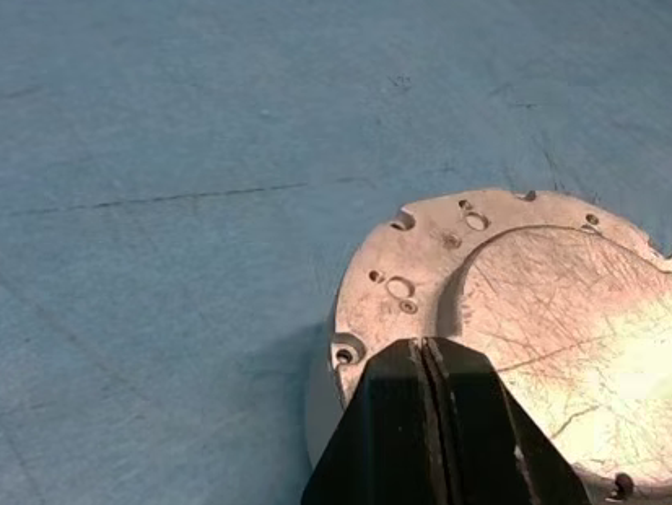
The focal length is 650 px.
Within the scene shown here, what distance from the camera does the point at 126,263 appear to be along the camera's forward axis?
0.146m

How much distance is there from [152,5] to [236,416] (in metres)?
0.145

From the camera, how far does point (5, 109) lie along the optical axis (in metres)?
0.164

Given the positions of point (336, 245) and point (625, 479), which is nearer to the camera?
point (625, 479)

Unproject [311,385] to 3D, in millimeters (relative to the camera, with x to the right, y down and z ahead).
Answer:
(-5, 26, 122)

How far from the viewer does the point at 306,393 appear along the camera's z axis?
137 millimetres

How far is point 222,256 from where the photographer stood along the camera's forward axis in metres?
0.155

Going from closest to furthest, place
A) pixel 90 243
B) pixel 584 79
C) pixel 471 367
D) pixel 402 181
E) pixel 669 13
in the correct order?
pixel 471 367 → pixel 90 243 → pixel 402 181 → pixel 584 79 → pixel 669 13

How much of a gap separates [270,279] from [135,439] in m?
0.050

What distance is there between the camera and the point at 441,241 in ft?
0.416

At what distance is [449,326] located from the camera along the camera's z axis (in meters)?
0.111

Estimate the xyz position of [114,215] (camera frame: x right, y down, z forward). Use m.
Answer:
(-0.052, -0.008, 0.153)

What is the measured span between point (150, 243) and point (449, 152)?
0.105 metres

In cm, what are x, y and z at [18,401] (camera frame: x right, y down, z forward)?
(-5.9, 2.8, 11.9)

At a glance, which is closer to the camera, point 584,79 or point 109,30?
point 109,30

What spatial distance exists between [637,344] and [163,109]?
13.5 centimetres

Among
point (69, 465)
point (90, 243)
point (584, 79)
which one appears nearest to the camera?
point (69, 465)

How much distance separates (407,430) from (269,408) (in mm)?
65

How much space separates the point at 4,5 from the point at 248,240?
0.106 m

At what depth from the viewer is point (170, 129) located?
17.7 cm

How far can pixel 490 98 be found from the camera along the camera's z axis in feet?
0.800

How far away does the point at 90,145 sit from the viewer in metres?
0.165

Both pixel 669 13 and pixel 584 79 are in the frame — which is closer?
pixel 584 79
